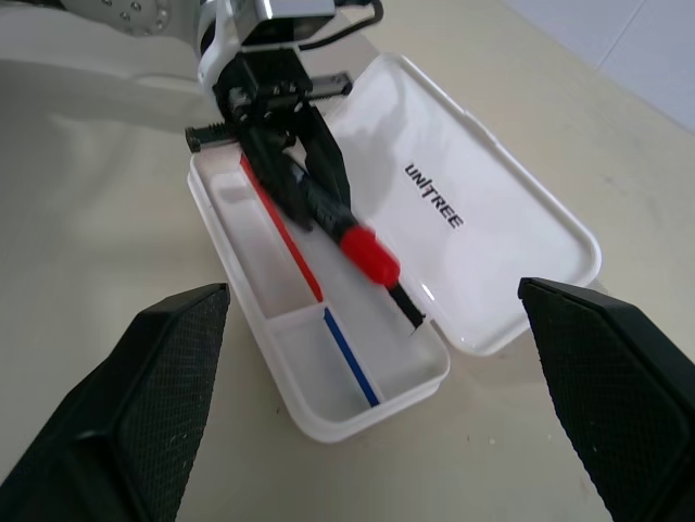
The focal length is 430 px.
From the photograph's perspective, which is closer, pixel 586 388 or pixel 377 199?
pixel 586 388

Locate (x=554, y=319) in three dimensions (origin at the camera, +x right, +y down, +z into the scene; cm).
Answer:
(4.3, 1.2, 8.7)

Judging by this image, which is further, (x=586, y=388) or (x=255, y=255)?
(x=255, y=255)

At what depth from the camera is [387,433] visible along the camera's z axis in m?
0.20

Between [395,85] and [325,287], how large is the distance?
0.15 m

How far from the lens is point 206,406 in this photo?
0.09 metres

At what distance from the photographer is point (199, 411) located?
0.266 ft

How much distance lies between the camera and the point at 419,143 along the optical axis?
28.0 cm

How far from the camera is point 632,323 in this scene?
0.07 metres

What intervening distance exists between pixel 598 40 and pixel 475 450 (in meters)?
0.68

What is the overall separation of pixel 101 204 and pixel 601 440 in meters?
0.28

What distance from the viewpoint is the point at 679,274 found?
348mm

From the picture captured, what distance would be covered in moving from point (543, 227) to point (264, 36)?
0.18m

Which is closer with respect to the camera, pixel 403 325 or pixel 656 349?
pixel 656 349

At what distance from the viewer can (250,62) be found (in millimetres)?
231

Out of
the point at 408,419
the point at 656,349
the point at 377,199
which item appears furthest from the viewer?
the point at 377,199

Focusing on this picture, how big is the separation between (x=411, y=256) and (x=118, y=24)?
24.7cm

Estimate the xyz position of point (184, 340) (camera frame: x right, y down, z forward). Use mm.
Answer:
(-28, 14, 75)

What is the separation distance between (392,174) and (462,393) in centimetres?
14.7

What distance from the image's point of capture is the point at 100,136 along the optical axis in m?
0.31

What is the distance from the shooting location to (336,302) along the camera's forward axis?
258 mm

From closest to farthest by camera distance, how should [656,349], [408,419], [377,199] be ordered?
[656,349] < [408,419] < [377,199]

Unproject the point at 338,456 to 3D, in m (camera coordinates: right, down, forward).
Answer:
(-0.002, 0.088, 0.193)
